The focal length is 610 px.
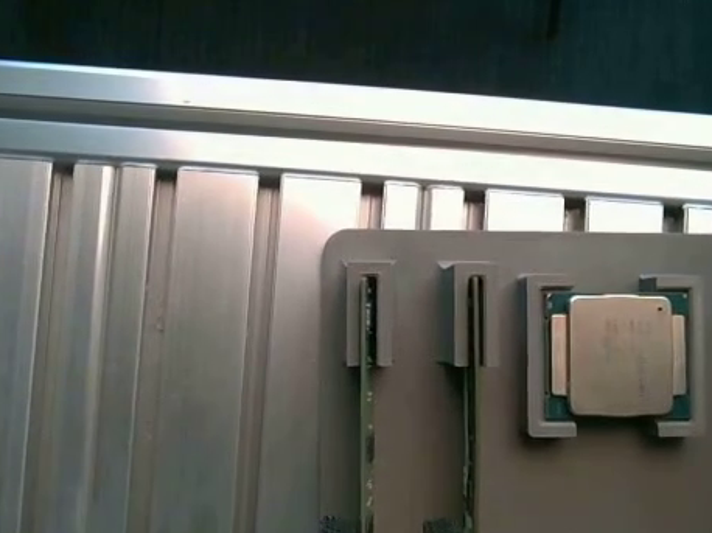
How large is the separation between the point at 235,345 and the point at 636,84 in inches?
45.24

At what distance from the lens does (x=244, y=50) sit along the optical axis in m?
1.134

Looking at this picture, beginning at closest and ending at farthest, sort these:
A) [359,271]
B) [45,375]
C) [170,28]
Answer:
[359,271]
[45,375]
[170,28]

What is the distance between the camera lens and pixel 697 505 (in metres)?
0.223

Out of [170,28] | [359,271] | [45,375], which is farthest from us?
[170,28]

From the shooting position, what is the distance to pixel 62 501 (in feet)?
0.738

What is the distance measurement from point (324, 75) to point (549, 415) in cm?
101.0

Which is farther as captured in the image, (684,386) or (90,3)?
(90,3)

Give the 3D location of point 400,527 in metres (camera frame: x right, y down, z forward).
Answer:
(0.016, 0.096, 0.219)

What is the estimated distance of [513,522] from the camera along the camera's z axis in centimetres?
22.0

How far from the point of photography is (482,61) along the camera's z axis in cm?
114.8

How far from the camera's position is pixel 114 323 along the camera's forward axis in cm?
23.3

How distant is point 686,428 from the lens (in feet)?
0.703

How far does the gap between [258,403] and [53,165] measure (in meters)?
0.121

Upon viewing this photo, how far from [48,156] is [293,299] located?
0.109m

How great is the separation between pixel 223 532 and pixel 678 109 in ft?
3.958

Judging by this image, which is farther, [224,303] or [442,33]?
[442,33]

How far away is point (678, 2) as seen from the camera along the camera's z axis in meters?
1.183

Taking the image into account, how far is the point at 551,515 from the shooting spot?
0.724 ft

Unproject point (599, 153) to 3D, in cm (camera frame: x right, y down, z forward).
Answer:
(9.8, -4.5, 24.6)

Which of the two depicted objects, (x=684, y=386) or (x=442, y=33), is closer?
(x=684, y=386)

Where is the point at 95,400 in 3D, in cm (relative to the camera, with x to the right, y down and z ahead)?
(-9.8, 5.1, 22.9)

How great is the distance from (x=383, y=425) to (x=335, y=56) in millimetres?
1016
